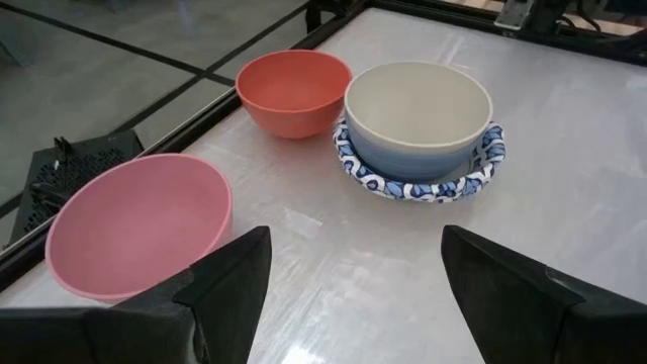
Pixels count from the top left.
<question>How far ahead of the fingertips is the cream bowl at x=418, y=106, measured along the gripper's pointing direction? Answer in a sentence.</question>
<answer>Projected onto the approach axis, the distance from the fingertips to the cream bowl at x=418, y=106 comes to 31.5 cm.</answer>
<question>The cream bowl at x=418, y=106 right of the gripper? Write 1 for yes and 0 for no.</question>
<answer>1</answer>
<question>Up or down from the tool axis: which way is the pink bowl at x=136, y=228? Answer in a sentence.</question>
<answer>To aim directly at the pink bowl at x=136, y=228, the end effector must shift, in its own frame, down.</answer>
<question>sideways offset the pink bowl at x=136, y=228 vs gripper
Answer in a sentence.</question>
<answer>Compared with the fingertips, the pink bowl at x=136, y=228 sits off to the side by 20.2 cm left.</answer>
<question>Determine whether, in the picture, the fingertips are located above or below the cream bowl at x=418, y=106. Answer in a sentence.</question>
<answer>In the picture, the fingertips are below the cream bowl at x=418, y=106.</answer>
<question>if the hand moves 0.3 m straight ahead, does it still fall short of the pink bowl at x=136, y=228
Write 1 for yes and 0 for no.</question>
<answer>0</answer>
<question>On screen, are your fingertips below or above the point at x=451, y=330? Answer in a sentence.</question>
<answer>In the camera image, the fingertips are above the point at x=451, y=330.</answer>
